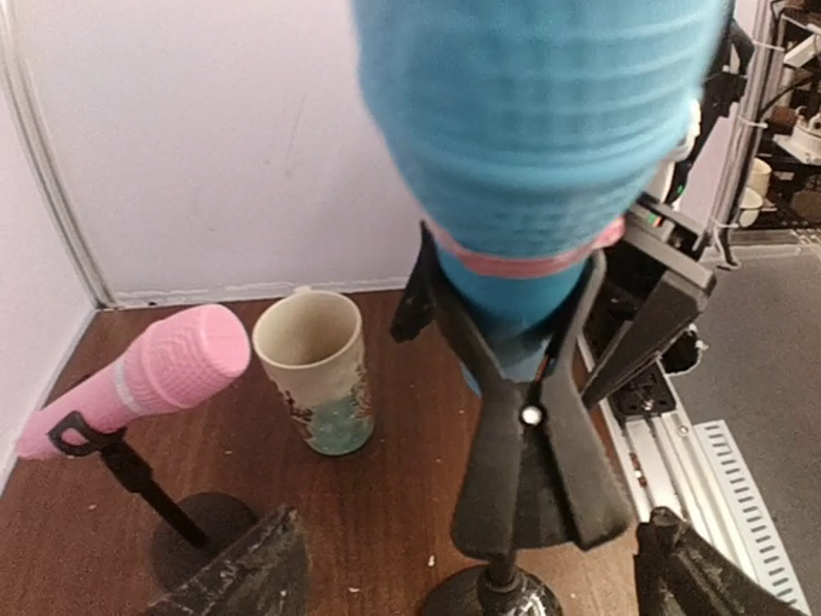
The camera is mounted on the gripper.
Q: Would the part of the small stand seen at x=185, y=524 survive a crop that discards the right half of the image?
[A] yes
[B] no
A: [A]
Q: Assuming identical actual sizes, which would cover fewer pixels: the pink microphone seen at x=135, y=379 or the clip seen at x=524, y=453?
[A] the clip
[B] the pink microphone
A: [B]
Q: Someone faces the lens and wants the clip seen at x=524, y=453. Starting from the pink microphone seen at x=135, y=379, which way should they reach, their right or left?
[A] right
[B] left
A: [B]
